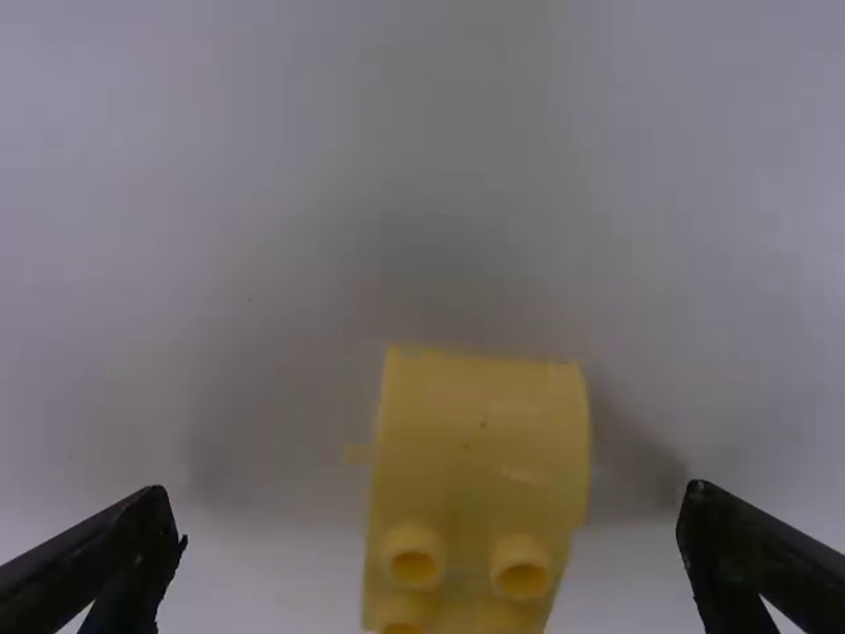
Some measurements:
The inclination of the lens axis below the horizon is 64°.
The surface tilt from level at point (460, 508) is 12°.
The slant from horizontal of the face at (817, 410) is 0°.
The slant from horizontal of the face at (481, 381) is 72°.
